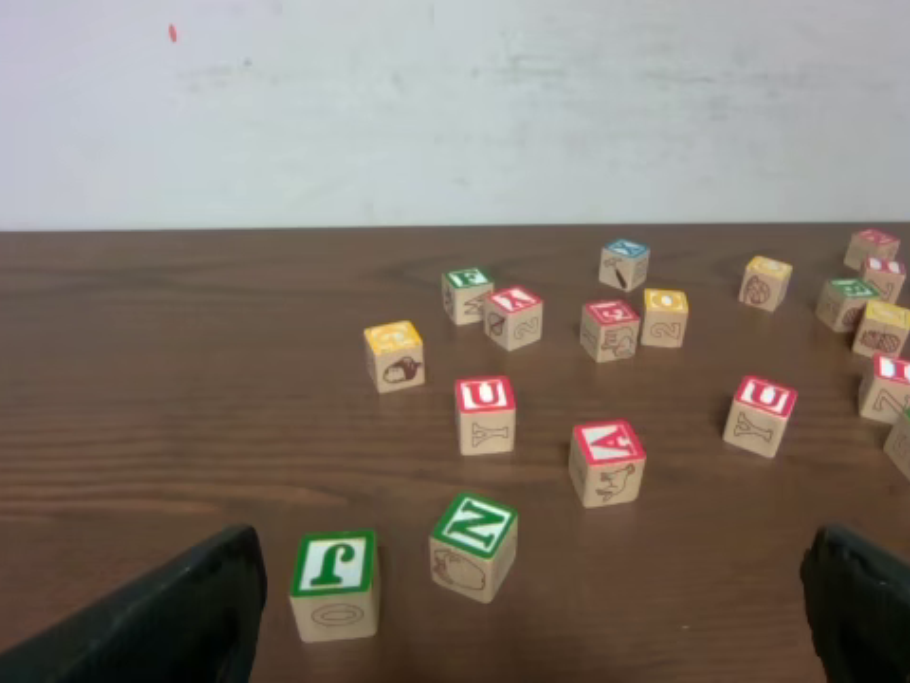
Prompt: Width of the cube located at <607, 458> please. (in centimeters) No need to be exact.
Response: 4 centimeters

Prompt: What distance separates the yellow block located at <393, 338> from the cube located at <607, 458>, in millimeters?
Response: 155 millimeters

